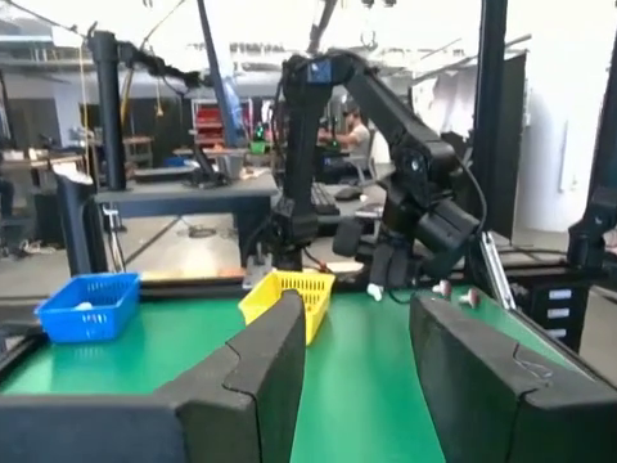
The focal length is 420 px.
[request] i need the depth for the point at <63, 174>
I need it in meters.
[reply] ~1.628 m.
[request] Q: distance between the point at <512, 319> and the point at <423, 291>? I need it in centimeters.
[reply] ~15.8 cm.
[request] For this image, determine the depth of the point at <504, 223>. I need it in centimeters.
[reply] ~347.8 cm.
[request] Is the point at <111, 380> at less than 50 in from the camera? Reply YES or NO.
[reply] YES.
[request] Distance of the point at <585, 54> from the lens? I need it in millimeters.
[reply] ~3253 mm.
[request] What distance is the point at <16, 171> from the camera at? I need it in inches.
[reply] ~148.9 in.
